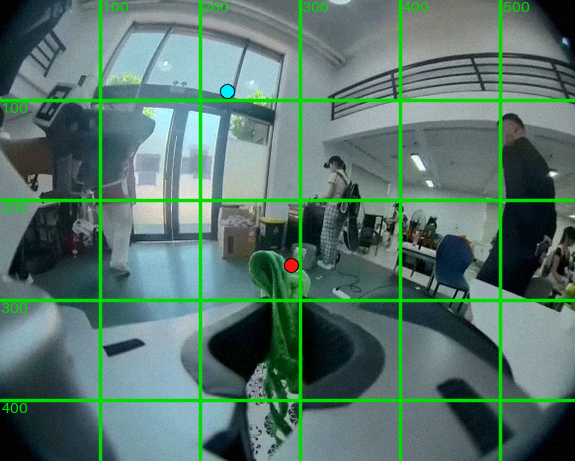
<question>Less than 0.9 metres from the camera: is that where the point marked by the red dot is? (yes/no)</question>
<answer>no</answer>
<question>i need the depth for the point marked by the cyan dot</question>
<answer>about 1.98 metres</answer>
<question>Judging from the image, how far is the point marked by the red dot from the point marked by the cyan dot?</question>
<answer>about 3.21 metres</answer>
